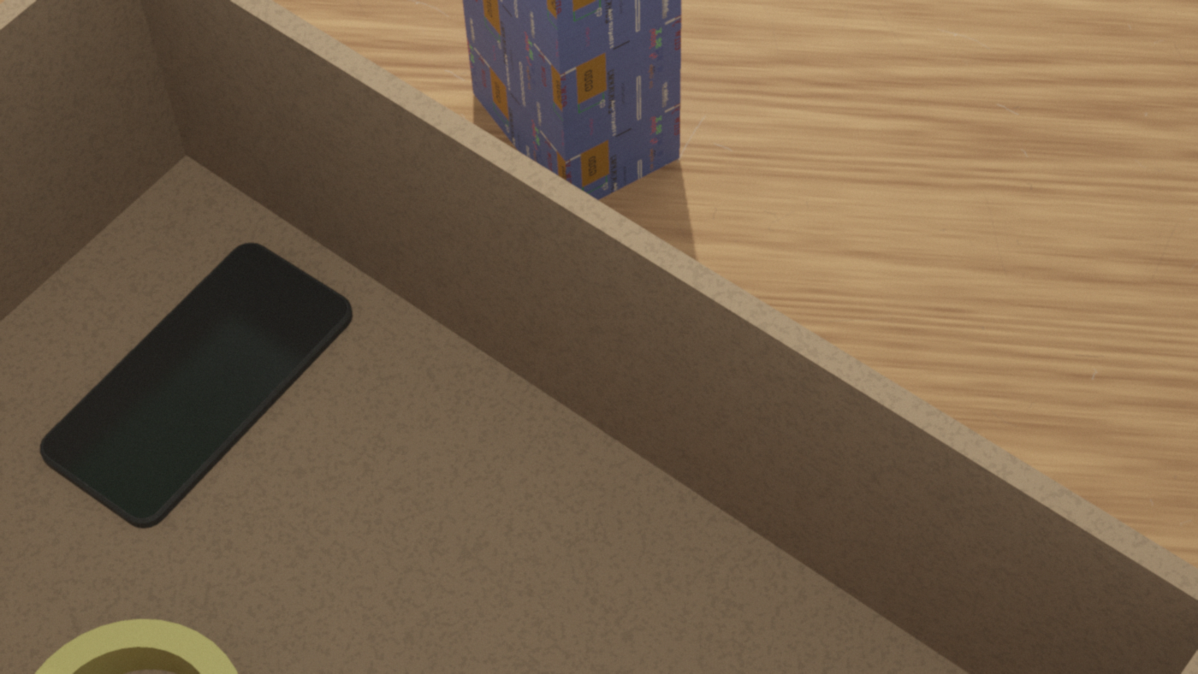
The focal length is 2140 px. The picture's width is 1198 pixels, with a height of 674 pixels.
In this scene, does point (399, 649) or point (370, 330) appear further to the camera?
point (370, 330)

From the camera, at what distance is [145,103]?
3.556 feet

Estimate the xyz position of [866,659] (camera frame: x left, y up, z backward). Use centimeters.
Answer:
(-12.1, -14.6, -96.6)

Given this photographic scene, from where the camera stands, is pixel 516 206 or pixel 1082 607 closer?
pixel 1082 607

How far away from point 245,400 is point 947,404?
342 millimetres

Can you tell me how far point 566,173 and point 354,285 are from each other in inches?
4.80

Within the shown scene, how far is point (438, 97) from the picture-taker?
3.802 feet

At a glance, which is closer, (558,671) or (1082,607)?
(1082,607)

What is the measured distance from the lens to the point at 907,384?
1.050 m

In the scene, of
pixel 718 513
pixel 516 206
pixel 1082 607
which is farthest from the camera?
pixel 718 513

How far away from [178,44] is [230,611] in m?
0.277

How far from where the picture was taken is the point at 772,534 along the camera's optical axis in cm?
99.3

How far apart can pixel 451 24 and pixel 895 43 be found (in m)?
0.245

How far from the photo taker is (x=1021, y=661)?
0.921 m

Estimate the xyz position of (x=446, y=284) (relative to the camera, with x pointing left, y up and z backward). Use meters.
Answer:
(0.074, 0.025, -1.036)

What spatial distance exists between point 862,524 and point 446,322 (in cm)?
25.2

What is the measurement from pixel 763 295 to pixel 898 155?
0.116m

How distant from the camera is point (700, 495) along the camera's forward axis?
39.97 inches

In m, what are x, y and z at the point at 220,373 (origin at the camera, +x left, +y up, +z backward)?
(0.186, -0.018, -1.051)

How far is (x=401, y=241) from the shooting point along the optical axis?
103.5cm

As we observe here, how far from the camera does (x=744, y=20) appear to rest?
1.184m

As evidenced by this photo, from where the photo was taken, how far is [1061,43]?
1169 millimetres

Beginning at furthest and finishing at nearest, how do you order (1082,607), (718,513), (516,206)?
(718,513) > (516,206) > (1082,607)
